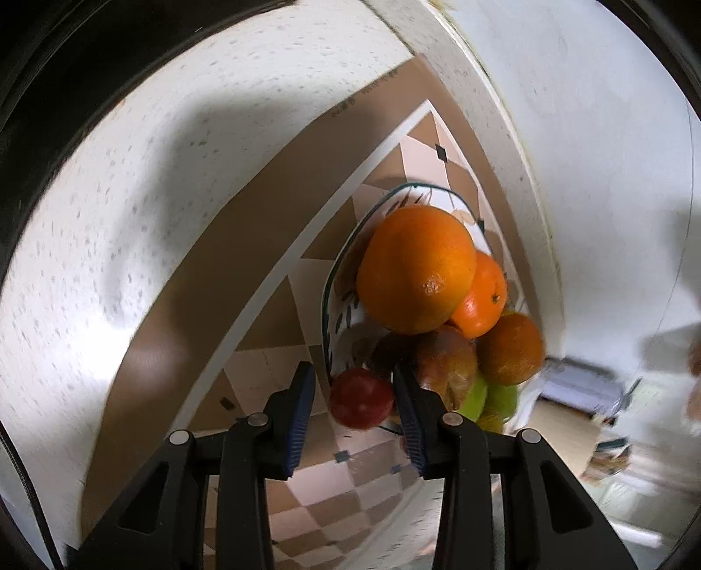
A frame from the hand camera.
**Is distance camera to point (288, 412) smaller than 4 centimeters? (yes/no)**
no

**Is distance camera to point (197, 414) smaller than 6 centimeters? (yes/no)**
no

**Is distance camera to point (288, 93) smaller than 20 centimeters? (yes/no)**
yes

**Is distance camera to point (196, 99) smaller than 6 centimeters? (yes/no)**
no

